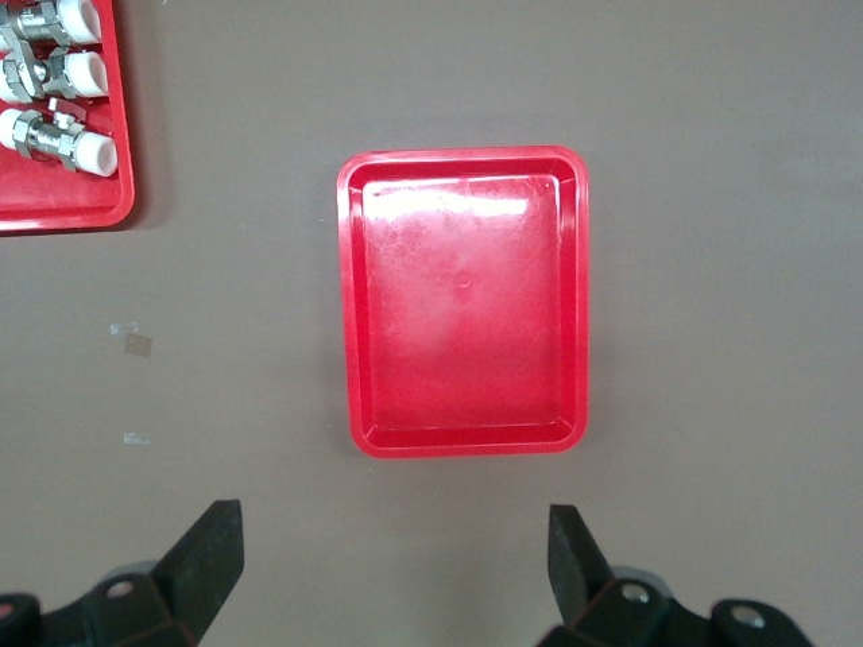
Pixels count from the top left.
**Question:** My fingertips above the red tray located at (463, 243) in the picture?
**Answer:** No.

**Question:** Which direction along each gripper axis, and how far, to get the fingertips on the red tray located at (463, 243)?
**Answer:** 4.6 centimeters right, 10.2 centimeters up, 42.9 centimeters forward.

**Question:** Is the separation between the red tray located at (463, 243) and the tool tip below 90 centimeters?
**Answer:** Yes.

